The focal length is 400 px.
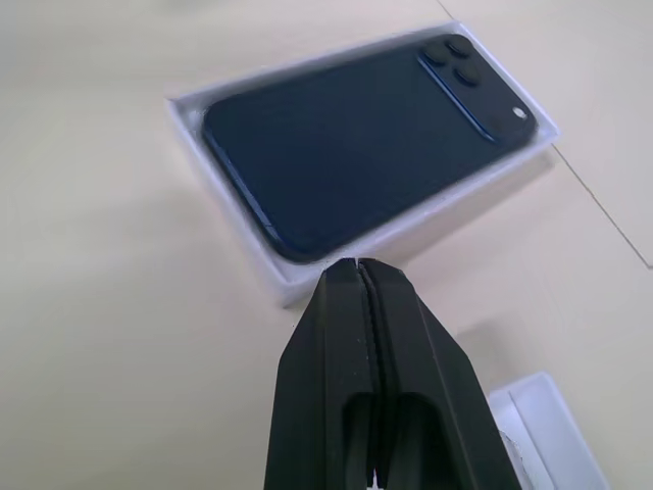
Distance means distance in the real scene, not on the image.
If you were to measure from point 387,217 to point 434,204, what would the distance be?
0.03 m

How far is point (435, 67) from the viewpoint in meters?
0.20

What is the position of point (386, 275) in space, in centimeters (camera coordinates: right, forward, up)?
(1.3, 8.3, -0.6)

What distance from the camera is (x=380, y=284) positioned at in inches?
3.10

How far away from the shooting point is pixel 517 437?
146 mm

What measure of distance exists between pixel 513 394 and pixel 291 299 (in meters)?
0.09

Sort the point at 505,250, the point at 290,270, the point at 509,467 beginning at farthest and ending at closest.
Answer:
the point at 505,250
the point at 290,270
the point at 509,467

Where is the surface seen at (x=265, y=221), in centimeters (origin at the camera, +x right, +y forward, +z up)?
(-1.9, 13.9, 0.8)

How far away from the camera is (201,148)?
0.15m

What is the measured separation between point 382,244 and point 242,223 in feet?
0.18

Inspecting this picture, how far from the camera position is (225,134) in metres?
0.15

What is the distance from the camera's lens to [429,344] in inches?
2.61

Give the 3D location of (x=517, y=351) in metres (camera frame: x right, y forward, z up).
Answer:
(0.080, 0.164, -0.044)

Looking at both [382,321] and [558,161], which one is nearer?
[382,321]

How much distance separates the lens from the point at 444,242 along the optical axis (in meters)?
0.18

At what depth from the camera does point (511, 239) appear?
0.614 feet

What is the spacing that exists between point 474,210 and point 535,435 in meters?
0.10

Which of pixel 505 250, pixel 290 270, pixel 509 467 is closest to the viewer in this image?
pixel 509 467

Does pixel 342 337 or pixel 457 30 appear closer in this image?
pixel 342 337

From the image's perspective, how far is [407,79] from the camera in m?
0.19

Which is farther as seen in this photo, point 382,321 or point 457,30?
point 457,30

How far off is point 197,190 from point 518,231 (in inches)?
5.79

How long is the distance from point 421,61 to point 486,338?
13.5 cm
